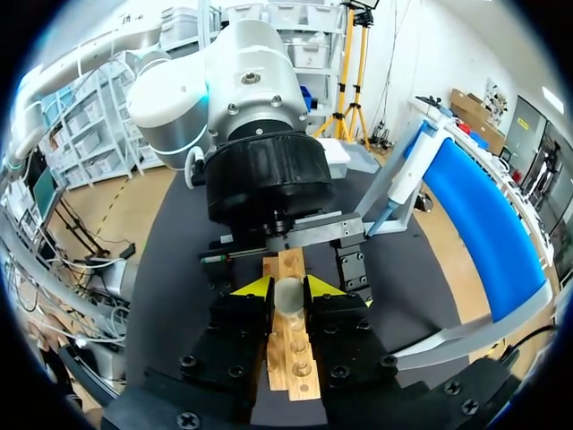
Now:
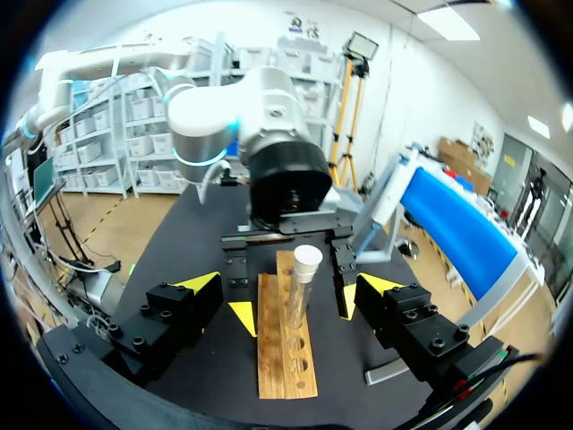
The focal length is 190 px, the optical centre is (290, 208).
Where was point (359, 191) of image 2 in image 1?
[370, 141]
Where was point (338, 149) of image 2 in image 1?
[345, 99]
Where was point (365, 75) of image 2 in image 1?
[369, 25]
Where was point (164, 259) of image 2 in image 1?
[166, 249]
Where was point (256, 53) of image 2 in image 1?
[245, 10]
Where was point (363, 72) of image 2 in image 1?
[367, 21]
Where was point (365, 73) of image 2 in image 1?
[369, 22]
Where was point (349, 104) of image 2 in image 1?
[353, 54]
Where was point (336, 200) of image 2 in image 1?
[345, 160]
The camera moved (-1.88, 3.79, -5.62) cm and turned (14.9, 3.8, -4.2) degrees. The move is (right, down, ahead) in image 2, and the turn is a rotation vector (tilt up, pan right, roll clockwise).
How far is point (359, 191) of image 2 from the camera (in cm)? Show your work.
In image 1: (370, 141)
Lens distortion: too large to triangulate
Depth by eye ≈ 261.1 cm
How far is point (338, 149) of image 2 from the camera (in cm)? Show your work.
In image 1: (345, 99)
Lens distortion: too large to triangulate
Depth by eye ≈ 229.8 cm
